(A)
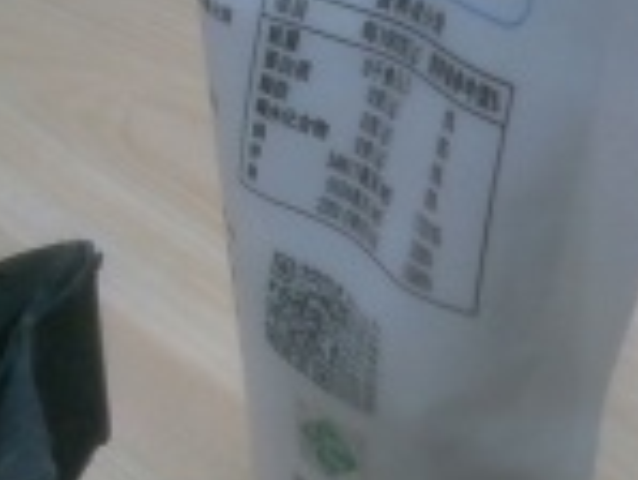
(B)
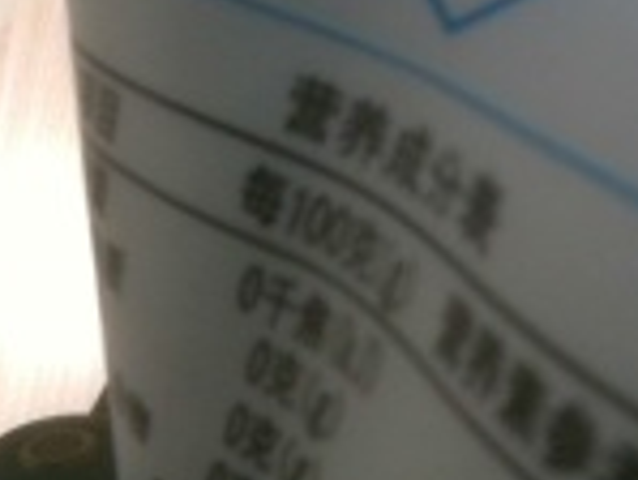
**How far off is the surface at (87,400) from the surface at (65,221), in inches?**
2.6

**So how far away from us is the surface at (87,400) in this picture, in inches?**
12.2

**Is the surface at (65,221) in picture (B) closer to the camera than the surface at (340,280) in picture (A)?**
no

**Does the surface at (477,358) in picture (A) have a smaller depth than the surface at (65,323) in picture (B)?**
yes

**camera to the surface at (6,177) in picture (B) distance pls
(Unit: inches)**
9.5

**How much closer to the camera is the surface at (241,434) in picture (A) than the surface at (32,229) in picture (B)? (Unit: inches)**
2.1

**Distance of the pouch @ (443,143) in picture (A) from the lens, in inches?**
3.9

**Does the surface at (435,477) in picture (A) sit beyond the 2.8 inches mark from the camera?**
yes

